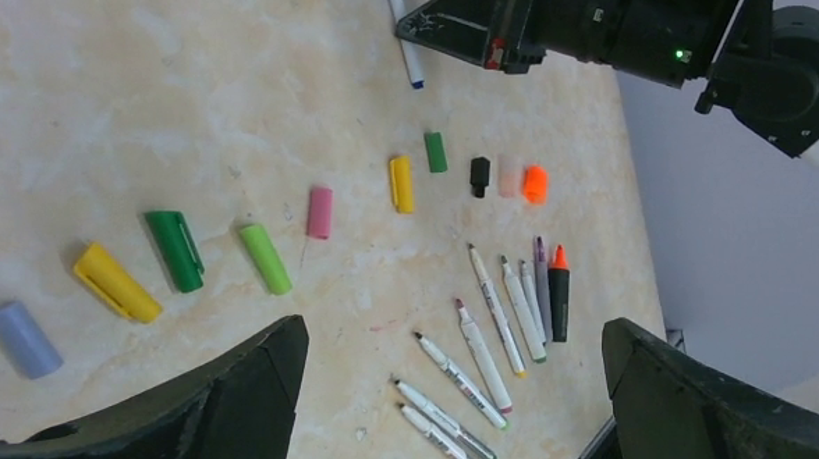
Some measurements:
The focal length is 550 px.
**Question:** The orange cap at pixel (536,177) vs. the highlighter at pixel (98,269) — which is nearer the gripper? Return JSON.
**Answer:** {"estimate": "highlighter"}

